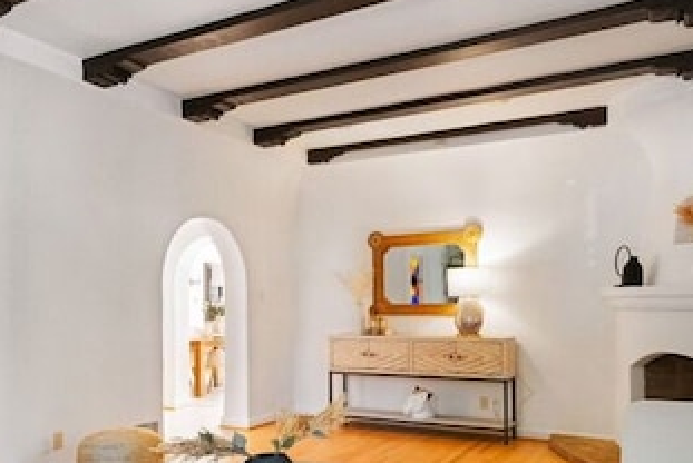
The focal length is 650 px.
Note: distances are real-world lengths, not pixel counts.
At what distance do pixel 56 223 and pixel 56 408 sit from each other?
119 cm

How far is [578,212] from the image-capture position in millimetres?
5591

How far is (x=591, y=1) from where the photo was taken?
373cm

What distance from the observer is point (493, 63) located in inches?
180

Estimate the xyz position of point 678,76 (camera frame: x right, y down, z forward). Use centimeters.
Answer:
(221, -102, 478)

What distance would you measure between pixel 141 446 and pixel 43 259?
55.9 inches

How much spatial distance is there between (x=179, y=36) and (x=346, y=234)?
303cm

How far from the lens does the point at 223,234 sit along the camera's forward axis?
227 inches

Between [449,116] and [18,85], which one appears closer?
[18,85]

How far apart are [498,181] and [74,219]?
3.60 metres

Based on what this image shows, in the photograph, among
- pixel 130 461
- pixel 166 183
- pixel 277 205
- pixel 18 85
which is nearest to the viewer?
pixel 130 461

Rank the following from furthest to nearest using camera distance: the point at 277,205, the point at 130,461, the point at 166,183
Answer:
the point at 277,205 → the point at 166,183 → the point at 130,461

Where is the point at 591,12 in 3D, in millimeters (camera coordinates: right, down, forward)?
(1303, -1165, 3821)

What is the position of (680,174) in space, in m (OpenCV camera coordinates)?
(2.37, -0.38, 4.99)

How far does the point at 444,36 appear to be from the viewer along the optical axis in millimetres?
4116

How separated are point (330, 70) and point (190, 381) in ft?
15.5

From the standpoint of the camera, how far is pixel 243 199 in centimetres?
593

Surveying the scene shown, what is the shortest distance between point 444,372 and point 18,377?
3391mm

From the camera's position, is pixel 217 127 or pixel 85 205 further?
pixel 217 127

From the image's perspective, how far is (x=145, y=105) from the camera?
15.8ft

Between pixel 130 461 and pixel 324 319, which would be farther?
pixel 324 319

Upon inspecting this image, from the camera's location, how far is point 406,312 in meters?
6.17

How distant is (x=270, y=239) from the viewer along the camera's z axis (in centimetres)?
633
